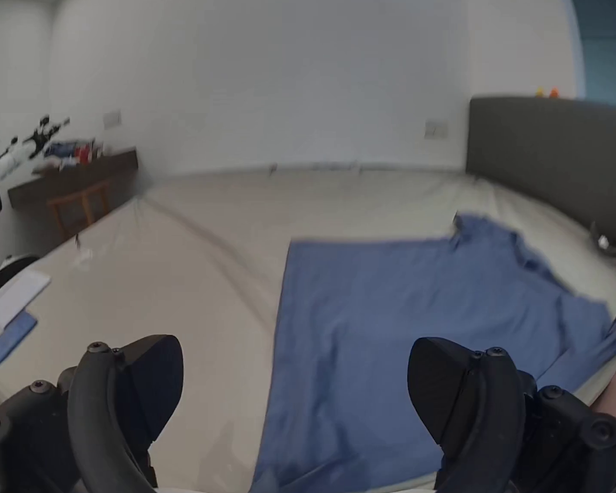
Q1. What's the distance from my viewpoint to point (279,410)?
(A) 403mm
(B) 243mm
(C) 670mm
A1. (B) 243mm

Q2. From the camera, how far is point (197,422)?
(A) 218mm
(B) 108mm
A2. (A) 218mm

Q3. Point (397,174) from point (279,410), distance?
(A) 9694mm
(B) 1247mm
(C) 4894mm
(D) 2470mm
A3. (B) 1247mm

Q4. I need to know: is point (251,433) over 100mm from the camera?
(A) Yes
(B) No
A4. (A) Yes

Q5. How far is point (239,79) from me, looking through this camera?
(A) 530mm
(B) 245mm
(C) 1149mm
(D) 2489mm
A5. (C) 1149mm

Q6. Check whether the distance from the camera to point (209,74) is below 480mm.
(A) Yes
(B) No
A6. (B) No

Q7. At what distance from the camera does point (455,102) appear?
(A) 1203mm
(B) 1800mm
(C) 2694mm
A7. (A) 1203mm

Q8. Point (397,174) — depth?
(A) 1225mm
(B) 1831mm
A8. (A) 1225mm

